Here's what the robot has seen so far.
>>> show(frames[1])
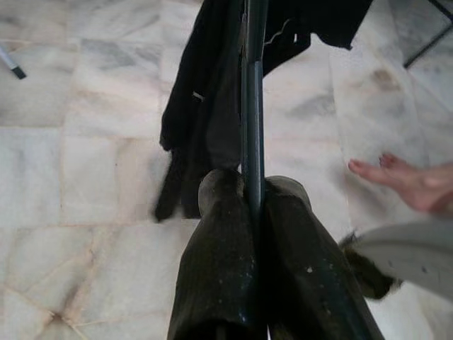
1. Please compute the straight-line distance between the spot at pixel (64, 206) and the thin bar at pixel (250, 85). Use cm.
80.3 centimetres
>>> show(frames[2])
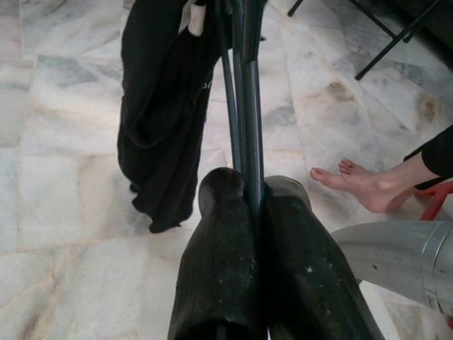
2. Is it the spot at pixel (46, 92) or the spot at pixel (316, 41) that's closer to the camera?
The spot at pixel (46, 92)
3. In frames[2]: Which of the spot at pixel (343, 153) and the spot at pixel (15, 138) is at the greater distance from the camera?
The spot at pixel (343, 153)
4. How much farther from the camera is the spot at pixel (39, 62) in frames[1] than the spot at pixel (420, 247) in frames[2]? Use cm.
54.0 centimetres
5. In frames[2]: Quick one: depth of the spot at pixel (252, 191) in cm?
7.8 centimetres
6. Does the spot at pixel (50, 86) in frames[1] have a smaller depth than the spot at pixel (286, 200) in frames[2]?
Nope
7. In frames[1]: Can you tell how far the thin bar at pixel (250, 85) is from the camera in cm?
8.4 centimetres
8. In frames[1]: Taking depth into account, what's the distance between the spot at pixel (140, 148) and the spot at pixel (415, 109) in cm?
96.8 centimetres
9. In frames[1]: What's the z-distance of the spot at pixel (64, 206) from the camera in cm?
74.9 centimetres
